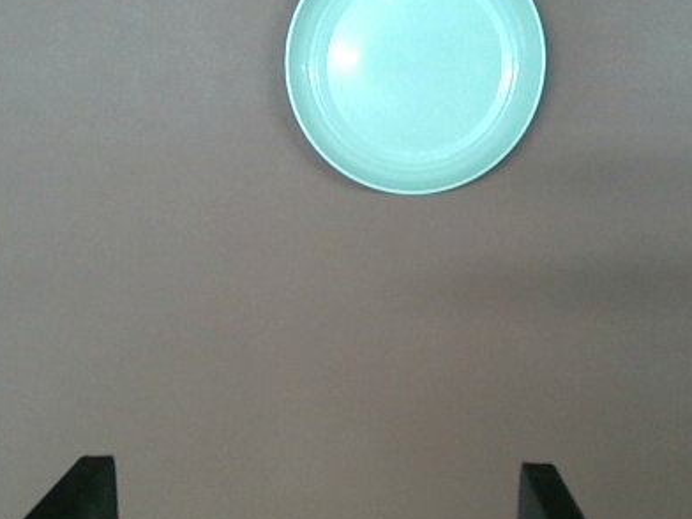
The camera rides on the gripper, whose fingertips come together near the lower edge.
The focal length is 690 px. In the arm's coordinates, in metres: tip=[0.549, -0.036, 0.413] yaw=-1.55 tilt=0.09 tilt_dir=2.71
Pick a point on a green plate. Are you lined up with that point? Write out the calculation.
Green plate: pixel (417, 36)
Where the gripper would land: (370, 227)
Offset right in the image ~ 0.041 m
Offset up in the image ~ 0.153 m
Image right, in the arm's axes = (cos(yaw), sin(yaw)) = (cos(-1.55), sin(-1.55)) = (0.021, -1.000)
Image up, in the arm's axes = (-sin(yaw), cos(yaw)) = (1.000, 0.021)
Move = offset right * image right + offset up * image up = 0.041 * (0.021, -1.000) + 0.153 * (1.000, 0.021) = (0.154, -0.038) m
Goal = tip + move = (0.549, -0.036) + (0.154, -0.038) = (0.703, -0.074) m
Length of the move = sqrt(0.154**2 + (-0.038)**2) = 0.159 m
Lined up (within 0.02 m)? 0.159 >= 0.02, so no
